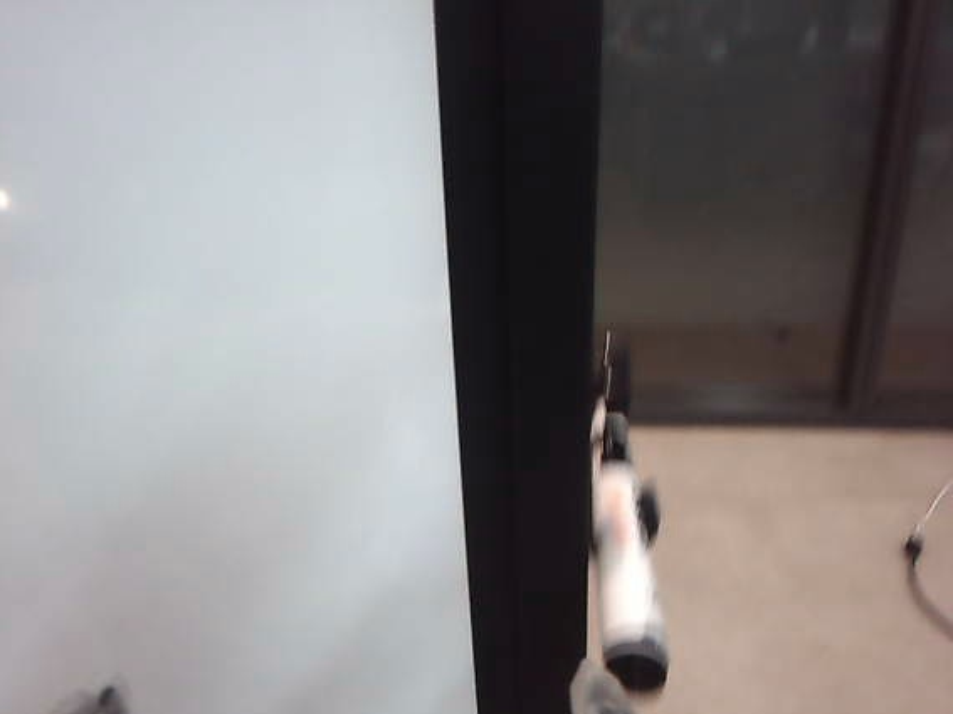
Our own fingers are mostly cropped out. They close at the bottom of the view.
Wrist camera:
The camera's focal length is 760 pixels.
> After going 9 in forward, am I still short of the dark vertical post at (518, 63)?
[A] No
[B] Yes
[A] No
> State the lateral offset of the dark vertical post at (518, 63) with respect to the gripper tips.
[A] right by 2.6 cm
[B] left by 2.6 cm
[A] right by 2.6 cm
